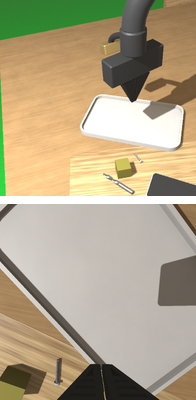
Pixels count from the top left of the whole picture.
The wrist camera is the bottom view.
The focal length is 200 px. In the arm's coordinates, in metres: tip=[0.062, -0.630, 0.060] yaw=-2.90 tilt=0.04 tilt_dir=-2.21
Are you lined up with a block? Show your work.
Block: at (11, 385)
Spot straight below the gripper: (89, 316)
Error right in the picture ≈ -0.085 m
Error up in the picture ≈ -0.069 m
Picture right, in the arm's axes = (cos(yaw), sin(yaw)) = (cos(-2.90), sin(-2.90)) = (-0.971, -0.239)
Picture up, in the arm's axes = (-sin(yaw), cos(yaw)) = (0.239, -0.971)
Move = error right · picture right + error up · picture up = -0.085 · (-0.971, -0.239) + (-0.069) · (0.239, -0.971) = (0.066, 0.087) m
New position = tip + move = (0.062, -0.630) + (0.066, 0.087) = (0.128, -0.543) m
Distance to move = √(0.066² + 0.087²) = 0.109 m
Lined up (within 0.02 m)? 0.109 ≥ 0.02, so no
